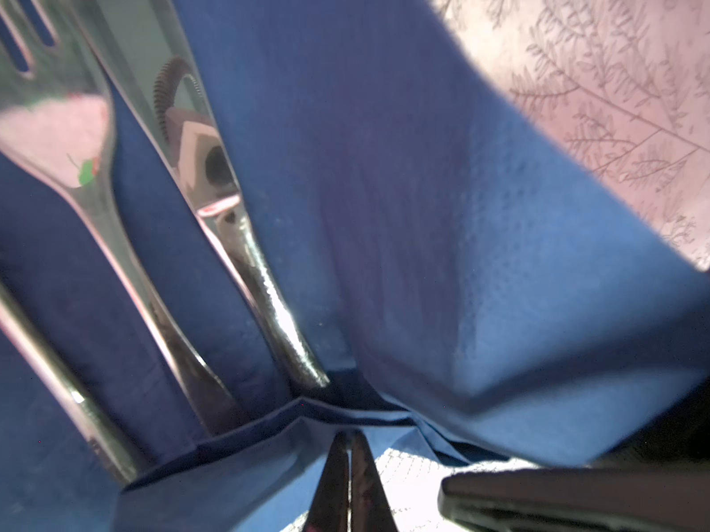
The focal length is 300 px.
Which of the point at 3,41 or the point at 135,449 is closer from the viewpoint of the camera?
the point at 3,41

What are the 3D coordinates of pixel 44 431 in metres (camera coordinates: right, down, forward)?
(-0.076, 0.038, 0.070)

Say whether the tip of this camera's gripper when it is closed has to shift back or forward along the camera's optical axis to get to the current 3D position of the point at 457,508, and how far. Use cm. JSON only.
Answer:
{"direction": "back", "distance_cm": 2.5}

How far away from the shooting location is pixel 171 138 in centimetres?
6.6

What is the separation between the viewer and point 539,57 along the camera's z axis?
10.2cm

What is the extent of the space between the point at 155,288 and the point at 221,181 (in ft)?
0.095

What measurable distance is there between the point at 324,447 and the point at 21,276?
0.084 m

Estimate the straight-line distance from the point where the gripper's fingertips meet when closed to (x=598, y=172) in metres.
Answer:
0.146

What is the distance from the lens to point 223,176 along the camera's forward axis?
0.071 m

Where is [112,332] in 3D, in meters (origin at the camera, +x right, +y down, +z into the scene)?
(-0.059, 0.015, 0.071)

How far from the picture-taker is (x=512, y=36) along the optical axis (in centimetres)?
9.6

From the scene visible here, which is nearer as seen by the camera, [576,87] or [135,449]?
[135,449]

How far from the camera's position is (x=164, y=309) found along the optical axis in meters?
0.074

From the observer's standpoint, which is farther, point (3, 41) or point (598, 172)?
point (598, 172)

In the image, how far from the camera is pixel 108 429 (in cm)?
7.6

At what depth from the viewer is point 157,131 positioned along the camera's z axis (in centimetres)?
6.5

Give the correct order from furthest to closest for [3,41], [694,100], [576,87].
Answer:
1. [694,100]
2. [576,87]
3. [3,41]

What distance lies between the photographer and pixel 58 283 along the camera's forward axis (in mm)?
64

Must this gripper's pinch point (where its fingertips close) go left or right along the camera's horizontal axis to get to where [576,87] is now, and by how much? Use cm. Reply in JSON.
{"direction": "right", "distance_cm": 8.2}

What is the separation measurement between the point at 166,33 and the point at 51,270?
2.06 inches

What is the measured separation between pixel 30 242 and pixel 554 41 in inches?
6.07

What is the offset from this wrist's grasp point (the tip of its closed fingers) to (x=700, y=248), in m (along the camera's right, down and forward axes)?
(0.218, -0.065, 0.098)

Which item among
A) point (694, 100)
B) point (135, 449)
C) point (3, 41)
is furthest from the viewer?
point (694, 100)

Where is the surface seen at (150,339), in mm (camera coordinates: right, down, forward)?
(-52, 17, 74)

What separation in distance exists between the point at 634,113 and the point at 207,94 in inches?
6.45

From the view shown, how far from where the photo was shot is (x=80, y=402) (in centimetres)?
7.2

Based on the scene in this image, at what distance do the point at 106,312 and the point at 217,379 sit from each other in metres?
0.031
